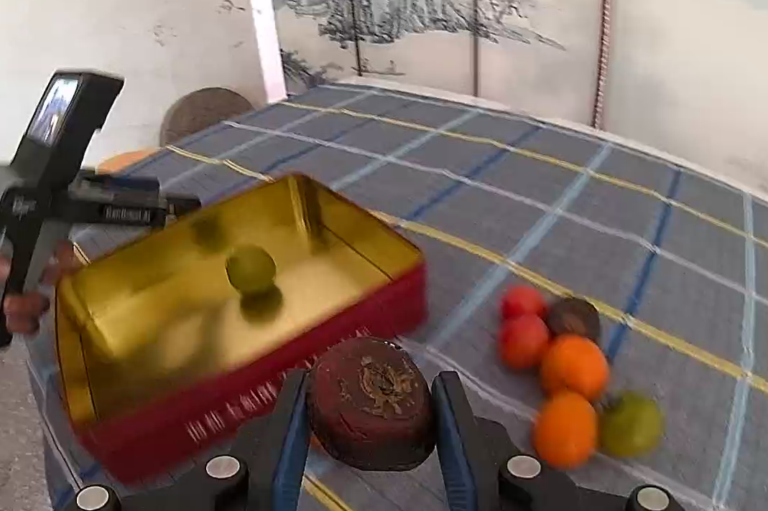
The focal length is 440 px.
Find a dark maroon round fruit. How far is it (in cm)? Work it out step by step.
Pixel: (370, 415)
Edges: (308, 410), (431, 399)
Apparent span = sqrt((431 - 308)^2 + (410 - 399)^2) = 123 px
Physical span: about 3.1 cm
Distance = focal length * physical span / apparent span = 440 * 3.1 / 123 = 11.1 cm
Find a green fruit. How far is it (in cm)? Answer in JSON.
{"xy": [251, 269], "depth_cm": 31.0}
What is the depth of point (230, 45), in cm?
168.1
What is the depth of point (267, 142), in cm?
58.3
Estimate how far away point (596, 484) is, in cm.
18.9
